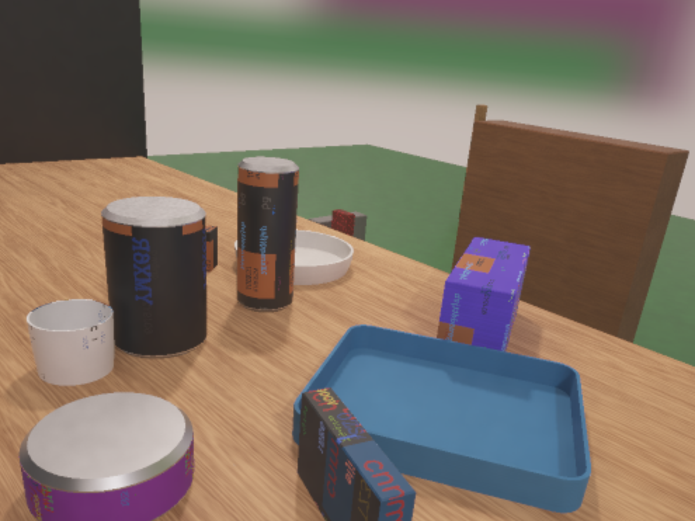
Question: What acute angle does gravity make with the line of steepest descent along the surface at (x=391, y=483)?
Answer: 90 deg

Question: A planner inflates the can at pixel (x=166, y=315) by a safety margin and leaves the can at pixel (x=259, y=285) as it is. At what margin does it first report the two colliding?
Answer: 53 mm

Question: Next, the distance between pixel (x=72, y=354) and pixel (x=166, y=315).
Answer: 70 mm

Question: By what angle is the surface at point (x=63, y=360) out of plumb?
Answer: 3 deg

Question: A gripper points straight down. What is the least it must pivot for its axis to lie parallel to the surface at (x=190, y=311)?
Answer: 0 deg

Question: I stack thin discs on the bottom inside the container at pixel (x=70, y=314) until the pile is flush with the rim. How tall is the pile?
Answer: 39 mm

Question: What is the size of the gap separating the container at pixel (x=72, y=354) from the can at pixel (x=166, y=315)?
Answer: 6 mm

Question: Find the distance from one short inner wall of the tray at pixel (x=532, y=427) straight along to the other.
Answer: 174 mm

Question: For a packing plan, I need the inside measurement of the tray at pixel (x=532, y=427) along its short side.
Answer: 143 mm

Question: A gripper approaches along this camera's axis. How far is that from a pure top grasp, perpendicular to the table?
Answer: 71 deg

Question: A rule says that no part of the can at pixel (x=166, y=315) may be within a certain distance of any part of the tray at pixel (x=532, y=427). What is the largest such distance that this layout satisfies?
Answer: 108 mm

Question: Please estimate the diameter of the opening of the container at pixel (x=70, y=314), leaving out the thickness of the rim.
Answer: 52 mm

